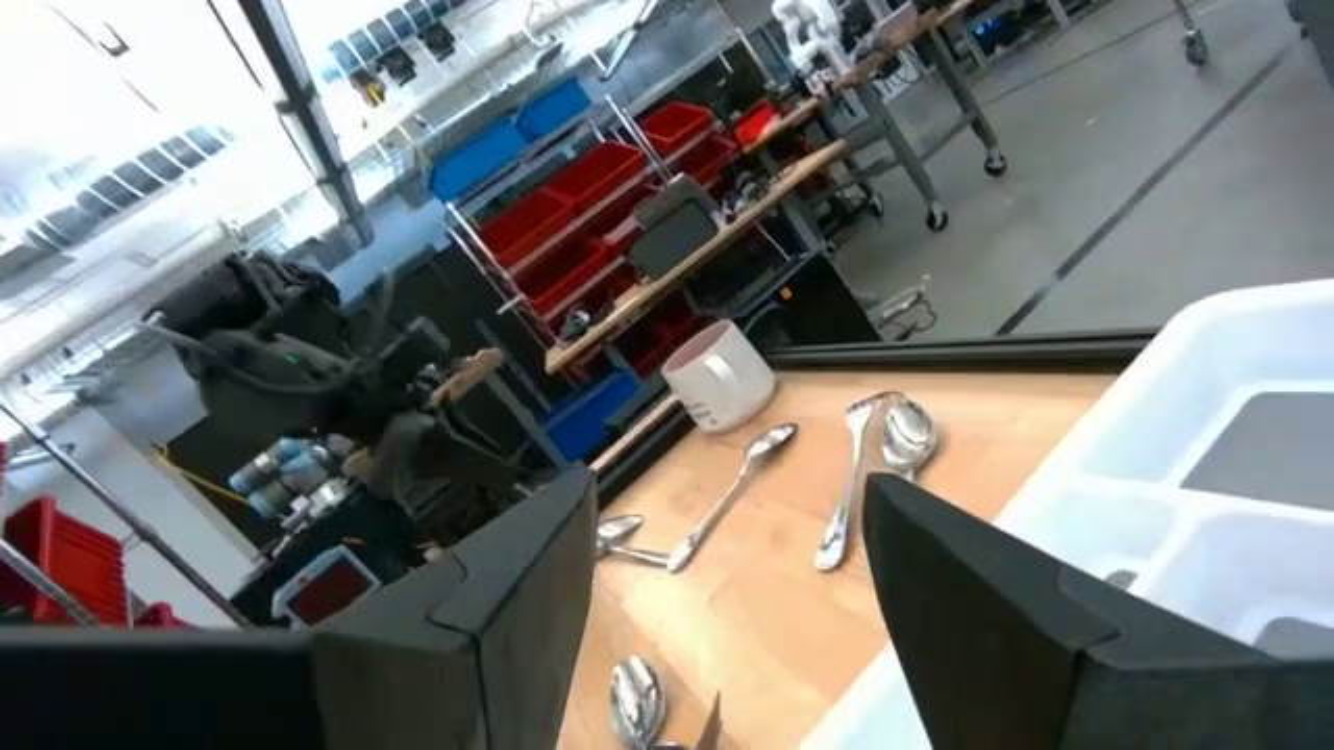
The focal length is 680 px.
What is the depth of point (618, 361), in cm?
352.9
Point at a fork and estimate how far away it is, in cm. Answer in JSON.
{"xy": [830, 553], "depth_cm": 42.5}
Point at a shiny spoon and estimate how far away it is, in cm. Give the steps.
Location: (909, 434)
Edges: (884, 423), (931, 454)
Span in pixels = sqrt((931 - 884)**2 + (454 - 423)**2) = 56 px
Physical span ~ 3.9 cm
Distance = focal length * physical span / span in pixels = 680 * 3.9 / 56 = 47.4 cm
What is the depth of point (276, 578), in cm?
253.9
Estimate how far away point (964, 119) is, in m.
4.08
